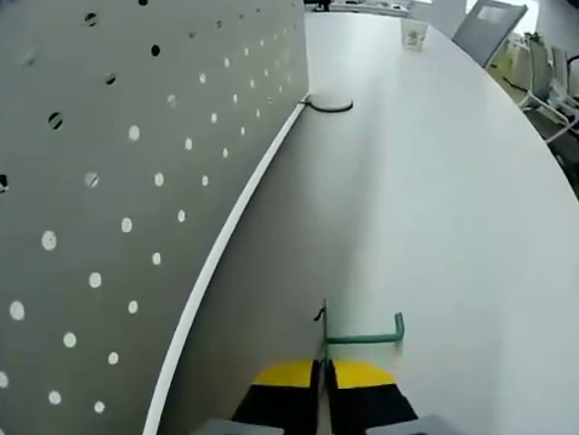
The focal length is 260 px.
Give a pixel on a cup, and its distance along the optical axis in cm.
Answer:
(414, 35), 46.6 cm

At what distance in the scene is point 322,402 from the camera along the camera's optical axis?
10.3 centimetres

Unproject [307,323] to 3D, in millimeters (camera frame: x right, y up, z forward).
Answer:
(9, -57, 131)

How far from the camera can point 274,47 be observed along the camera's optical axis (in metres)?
0.182

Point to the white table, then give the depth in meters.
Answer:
(449, 209), 0.167 meters

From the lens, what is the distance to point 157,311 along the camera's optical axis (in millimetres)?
111

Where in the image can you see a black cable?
(333,109)

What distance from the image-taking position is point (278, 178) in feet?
0.685

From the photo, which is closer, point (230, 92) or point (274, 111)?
point (230, 92)

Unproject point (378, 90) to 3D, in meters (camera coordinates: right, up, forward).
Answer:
(0.116, 0.178, 0.309)

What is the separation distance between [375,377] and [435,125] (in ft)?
0.888

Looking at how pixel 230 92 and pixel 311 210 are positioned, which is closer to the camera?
pixel 230 92

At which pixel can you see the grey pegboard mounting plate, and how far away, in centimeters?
[109,185], 7.9 centimeters

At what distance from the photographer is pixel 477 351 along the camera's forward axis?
10.1cm

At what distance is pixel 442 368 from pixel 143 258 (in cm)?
15.9

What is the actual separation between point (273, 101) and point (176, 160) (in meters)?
0.126

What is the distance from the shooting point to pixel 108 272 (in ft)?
0.267

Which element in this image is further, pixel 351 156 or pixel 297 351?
pixel 351 156

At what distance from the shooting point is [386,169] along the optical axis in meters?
0.202

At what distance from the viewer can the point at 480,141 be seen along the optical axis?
22.3cm

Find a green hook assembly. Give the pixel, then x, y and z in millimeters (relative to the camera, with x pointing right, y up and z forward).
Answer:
(362, 339), at (37, -64, 120)

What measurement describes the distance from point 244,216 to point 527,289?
0.703ft
